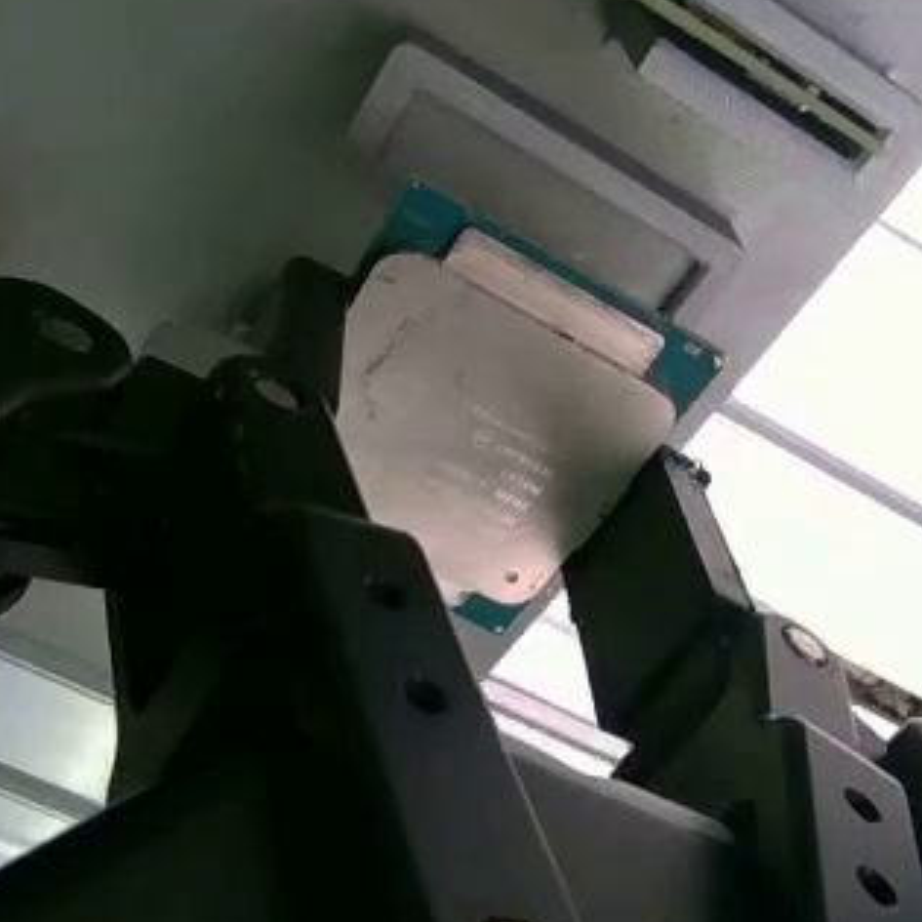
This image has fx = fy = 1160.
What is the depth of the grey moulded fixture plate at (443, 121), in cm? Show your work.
Physical size ≈ 5.7 cm
Edges: (373, 89), (731, 276)
Apparent size = √((731 - 373)² + (276 - 89)²) = 404 px
Depth = focal length × physical size / apparent size = 1160 × 5.7 / 404 = 16.4 cm
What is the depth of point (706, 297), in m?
0.168
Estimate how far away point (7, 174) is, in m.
0.175
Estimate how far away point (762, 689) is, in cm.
11.1
